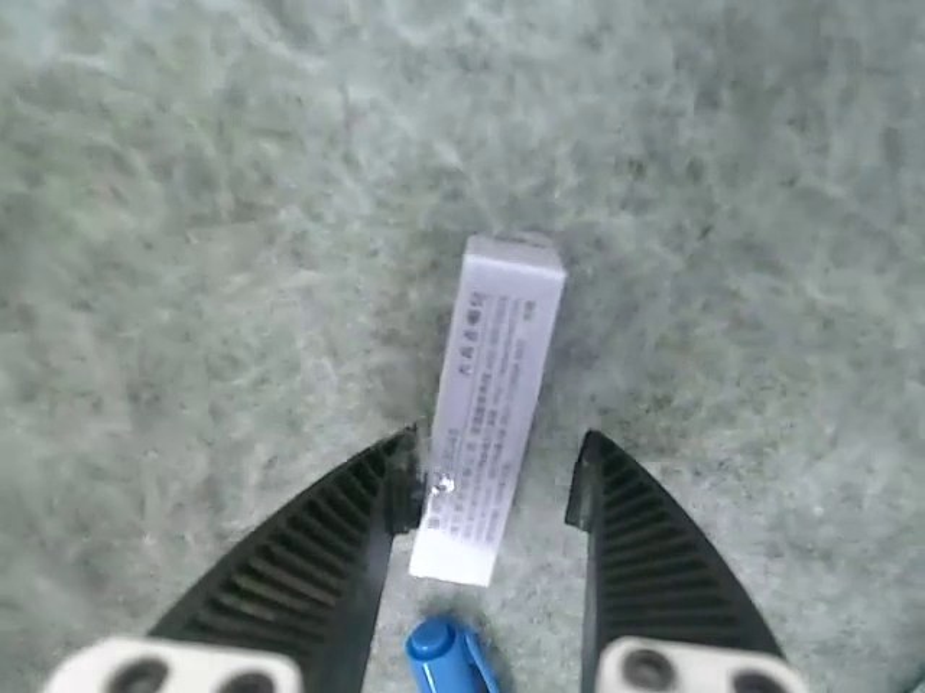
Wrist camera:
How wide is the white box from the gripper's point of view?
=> Just about 1.7 centimeters.
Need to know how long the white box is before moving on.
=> About 6.7 centimeters.
